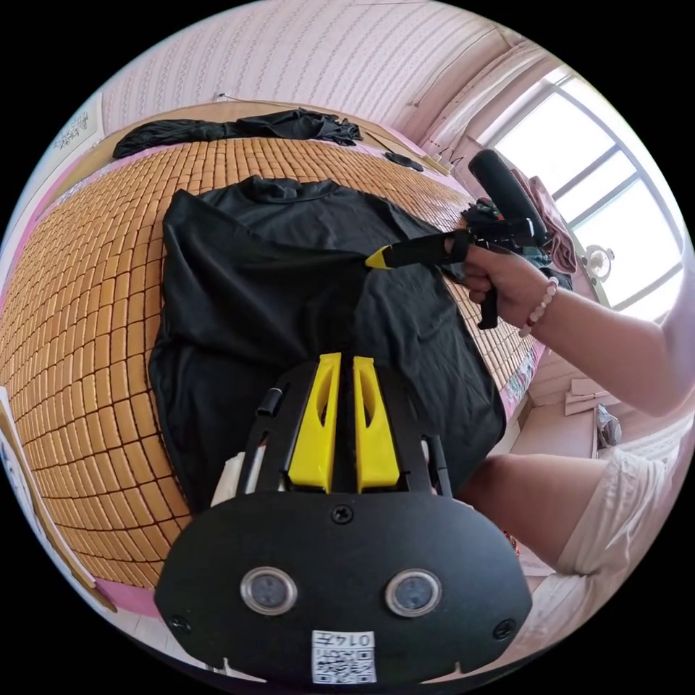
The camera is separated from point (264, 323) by 22 cm.
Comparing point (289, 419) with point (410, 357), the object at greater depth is point (410, 357).
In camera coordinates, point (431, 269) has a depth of 42 cm.
